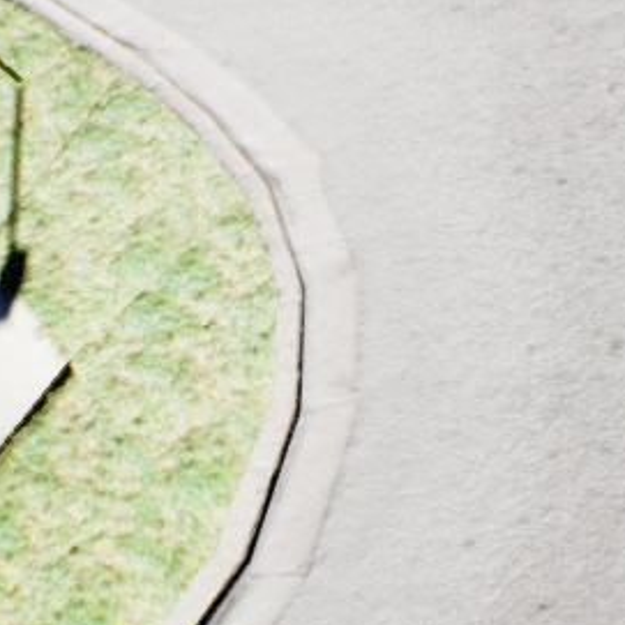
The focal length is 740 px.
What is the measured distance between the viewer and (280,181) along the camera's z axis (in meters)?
5.05

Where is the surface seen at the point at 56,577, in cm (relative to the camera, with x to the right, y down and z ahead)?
(-167, 172, 456)

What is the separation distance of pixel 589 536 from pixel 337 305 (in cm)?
183

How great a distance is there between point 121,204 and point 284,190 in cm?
132

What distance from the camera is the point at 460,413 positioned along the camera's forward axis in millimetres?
4079

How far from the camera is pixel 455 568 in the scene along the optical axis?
3.82 m

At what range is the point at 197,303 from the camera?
4869mm

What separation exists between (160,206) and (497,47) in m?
2.44

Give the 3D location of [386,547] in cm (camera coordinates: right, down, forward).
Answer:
(37, 125, 398)

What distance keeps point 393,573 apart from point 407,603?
0.16m

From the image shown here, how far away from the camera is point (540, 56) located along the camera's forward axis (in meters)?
4.63

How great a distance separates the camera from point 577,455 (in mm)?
3806

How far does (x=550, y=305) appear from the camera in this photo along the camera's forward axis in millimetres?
4103

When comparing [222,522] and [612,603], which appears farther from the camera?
[222,522]

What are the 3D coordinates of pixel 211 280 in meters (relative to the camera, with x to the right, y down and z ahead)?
(-0.70, -0.21, 4.89)

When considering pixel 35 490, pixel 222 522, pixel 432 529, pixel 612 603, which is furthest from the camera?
pixel 35 490

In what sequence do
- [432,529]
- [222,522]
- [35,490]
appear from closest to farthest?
1. [432,529]
2. [222,522]
3. [35,490]

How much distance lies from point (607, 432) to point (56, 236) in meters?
4.05

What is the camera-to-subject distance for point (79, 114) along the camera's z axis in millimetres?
5966

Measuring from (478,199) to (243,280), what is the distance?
1509 millimetres

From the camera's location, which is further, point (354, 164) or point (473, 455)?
point (354, 164)

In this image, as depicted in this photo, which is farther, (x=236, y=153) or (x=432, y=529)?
(x=236, y=153)

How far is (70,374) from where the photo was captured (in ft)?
16.7
